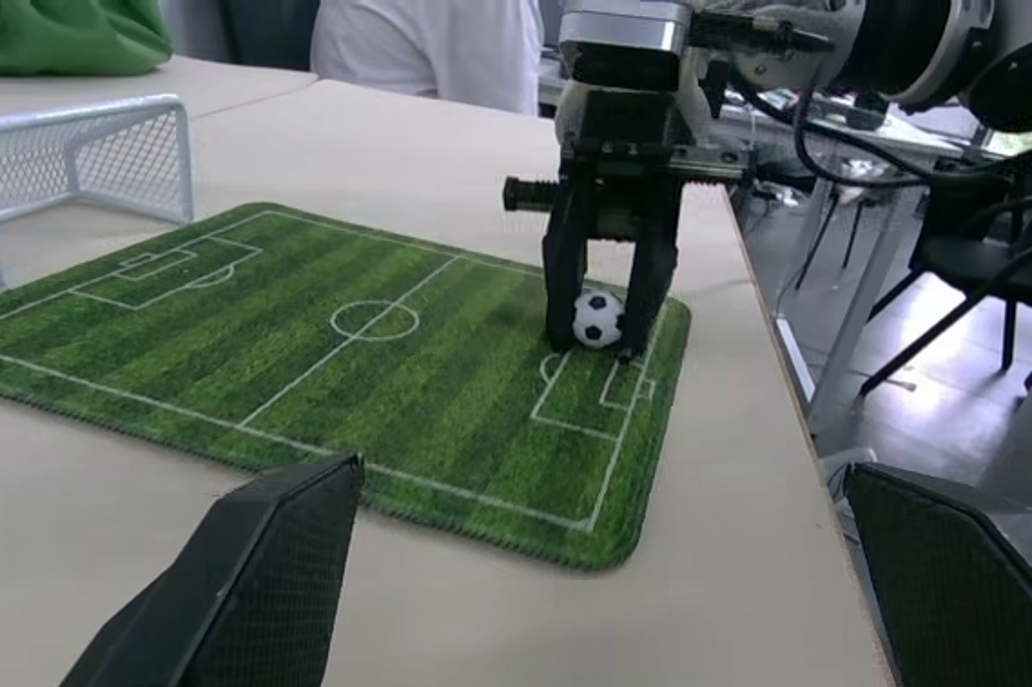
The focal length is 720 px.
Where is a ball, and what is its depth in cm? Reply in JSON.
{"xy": [599, 321], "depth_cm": 30.8}
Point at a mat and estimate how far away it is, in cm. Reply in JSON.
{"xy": [247, 347], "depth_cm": 26.5}
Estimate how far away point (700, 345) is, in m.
0.343
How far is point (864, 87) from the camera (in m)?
0.336
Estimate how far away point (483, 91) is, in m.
0.956
